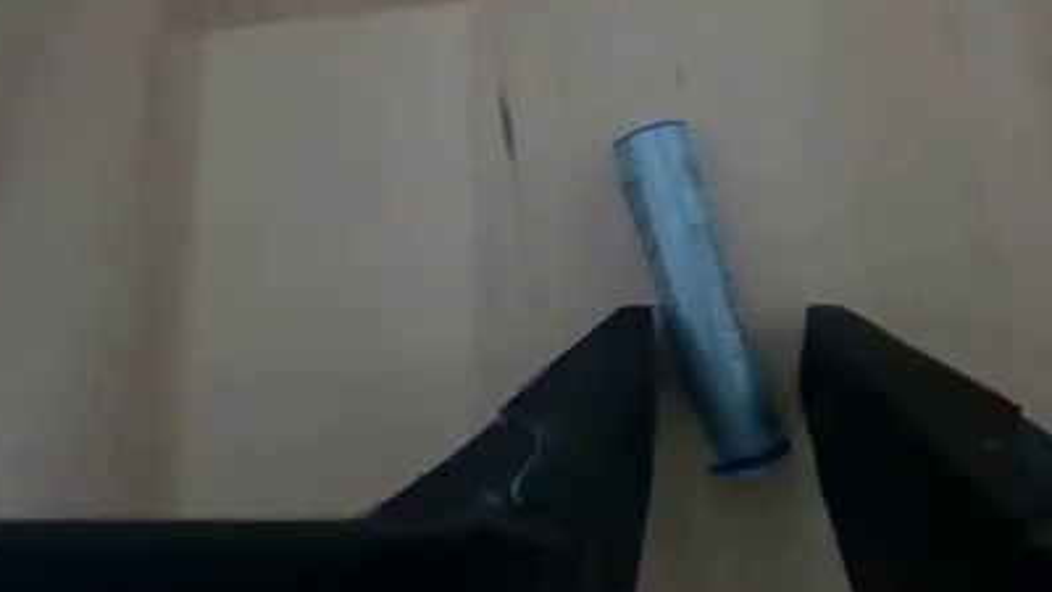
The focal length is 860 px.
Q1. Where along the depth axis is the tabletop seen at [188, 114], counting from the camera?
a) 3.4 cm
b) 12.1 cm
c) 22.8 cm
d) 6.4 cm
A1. b

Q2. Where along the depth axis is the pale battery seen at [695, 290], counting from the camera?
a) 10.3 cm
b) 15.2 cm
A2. a

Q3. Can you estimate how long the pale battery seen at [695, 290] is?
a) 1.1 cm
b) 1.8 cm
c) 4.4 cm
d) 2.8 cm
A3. c

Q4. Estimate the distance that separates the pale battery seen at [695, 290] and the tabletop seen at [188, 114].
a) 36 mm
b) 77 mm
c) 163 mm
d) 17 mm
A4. b

